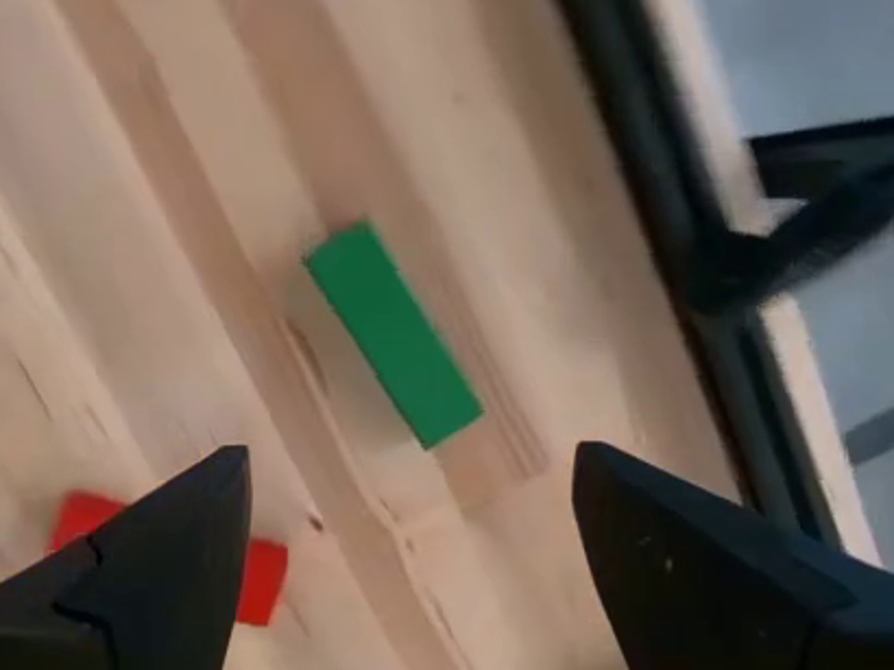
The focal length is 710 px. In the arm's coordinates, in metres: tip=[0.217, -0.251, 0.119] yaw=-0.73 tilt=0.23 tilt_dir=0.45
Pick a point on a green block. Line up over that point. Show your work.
Green block: at (393, 335)
Going straight down, the gripper lands at: (351, 349)
Error right in the picture ≈ 0.013 m
Error up in the picture ≈ 0.006 m
Picture right, in the arm's axes = (cos(yaw), sin(yaw)) = (cos(-0.73), sin(-0.73)) = (0.745, -0.667)
Picture up, in the arm's axes = (-sin(yaw), cos(yaw)) = (0.667, 0.745)
Move = error right * picture right + error up * picture up = 0.013 * (0.745, -0.667) + 0.006 * (0.667, 0.745) = (0.014, -0.004) m
Goal = tip + move = (0.217, -0.251) + (0.014, -0.004) = (0.231, -0.255) m
Distance to move = sqrt(0.014^2 + (-0.004)^2) = 0.015 m
Lined up before the move (within 0.02 m)? 0.015 < 0.02, so yes
